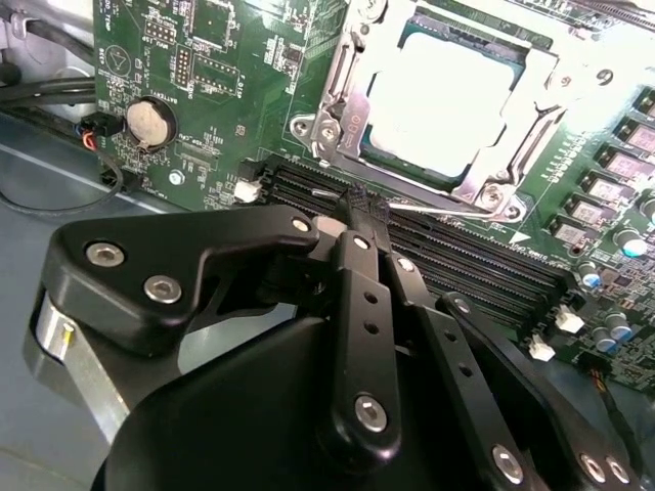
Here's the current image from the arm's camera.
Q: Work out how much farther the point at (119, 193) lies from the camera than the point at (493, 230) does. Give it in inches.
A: 1.2 inches
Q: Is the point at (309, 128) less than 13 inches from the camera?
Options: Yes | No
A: Yes
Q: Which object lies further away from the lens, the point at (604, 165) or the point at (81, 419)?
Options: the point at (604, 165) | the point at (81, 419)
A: the point at (604, 165)
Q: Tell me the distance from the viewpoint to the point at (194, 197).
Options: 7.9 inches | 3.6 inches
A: 7.9 inches
